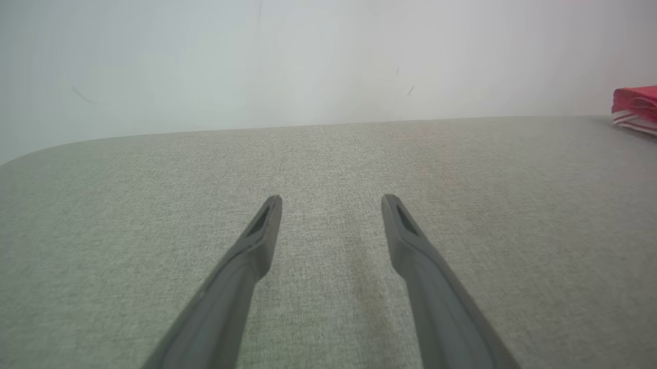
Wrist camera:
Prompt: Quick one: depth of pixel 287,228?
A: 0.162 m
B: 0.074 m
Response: A: 0.162 m

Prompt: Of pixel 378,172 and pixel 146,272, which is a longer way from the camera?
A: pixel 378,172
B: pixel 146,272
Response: A: pixel 378,172

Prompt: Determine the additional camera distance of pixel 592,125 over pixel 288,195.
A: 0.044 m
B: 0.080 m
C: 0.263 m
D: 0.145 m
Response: D: 0.145 m

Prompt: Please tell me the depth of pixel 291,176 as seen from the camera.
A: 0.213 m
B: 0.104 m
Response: A: 0.213 m

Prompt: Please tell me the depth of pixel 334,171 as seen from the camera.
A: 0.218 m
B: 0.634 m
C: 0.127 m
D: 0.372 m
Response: A: 0.218 m

